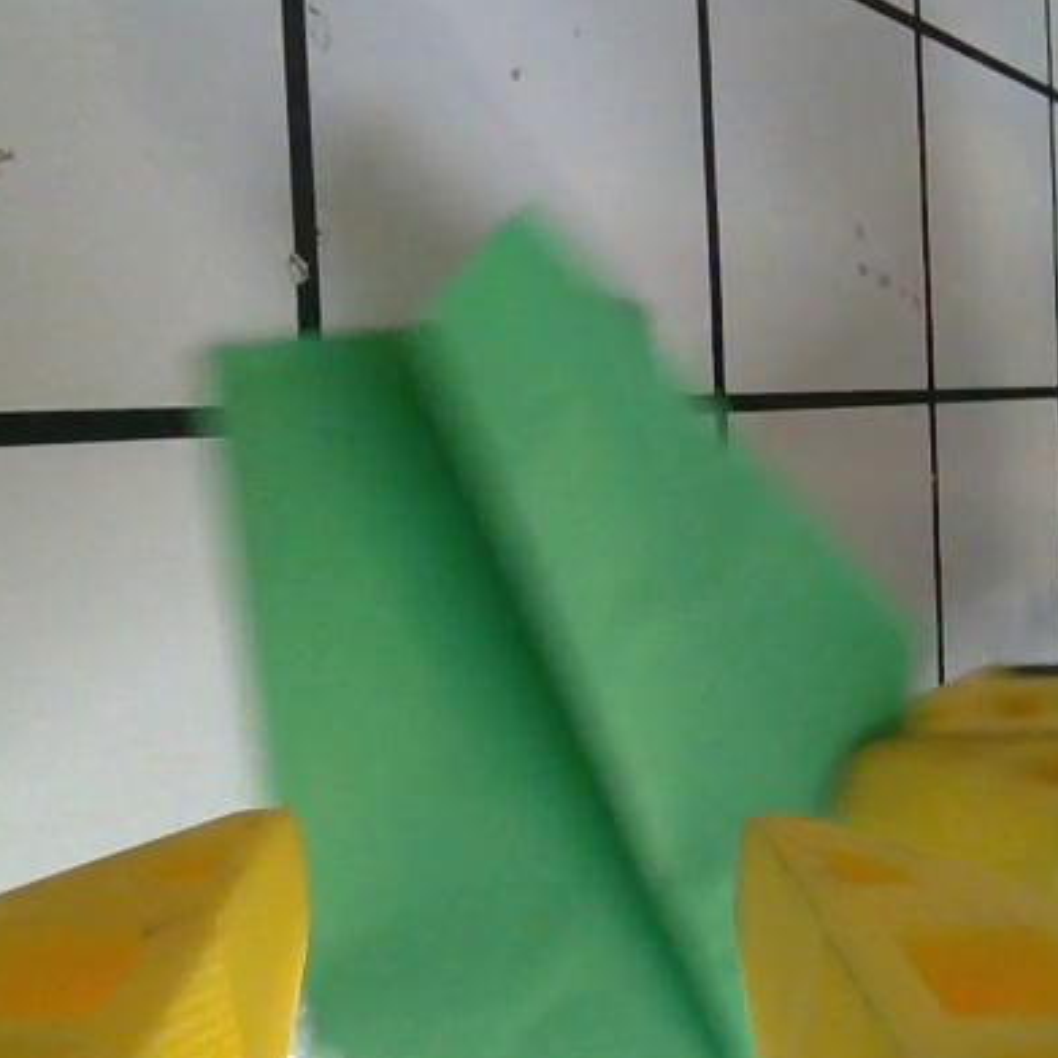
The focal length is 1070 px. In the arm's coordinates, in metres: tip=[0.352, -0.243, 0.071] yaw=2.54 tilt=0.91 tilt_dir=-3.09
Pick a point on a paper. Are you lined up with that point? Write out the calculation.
Paper: pixel (534, 715)
Where the gripper would land if it went straight down: (171, 758)
Error right in the picture ≈ 0.062 m
Error up in the picture ≈ -0.001 m
Picture right, in the arm's axes = (cos(yaw), sin(yaw)) = (cos(2.54), sin(2.54)) = (-0.824, 0.566)
Picture up, in the arm's axes = (-sin(yaw), cos(yaw)) = (-0.566, -0.824)
Move = error right × picture right + error up × picture up = 0.062 × (-0.824, 0.566) + (-0.001) × (-0.566, -0.824) = (-0.051, 0.036) m
New position = tip + move = (0.352, -0.243) + (-0.051, 0.036) = (0.301, -0.207) m
Distance to move = √((-0.051)² + 0.036²) = 0.062 m
Lined up (within 0.02 m)? 0.062 ≥ 0.02, so no
